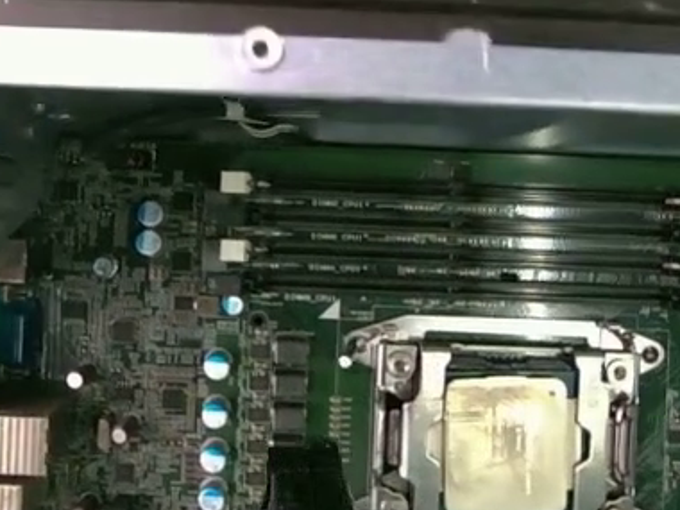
How far does the spot at pixel (x=408, y=267) lie from the point of view of this shot, in centimeters?
23.0cm
What's the depth of the spot at pixel (x=607, y=326) in this frame, in centimeters?
23.7cm
Tell me the distance from the viewpoint to the spot at pixel (x=430, y=212). Give it in centimeters.
22.9cm
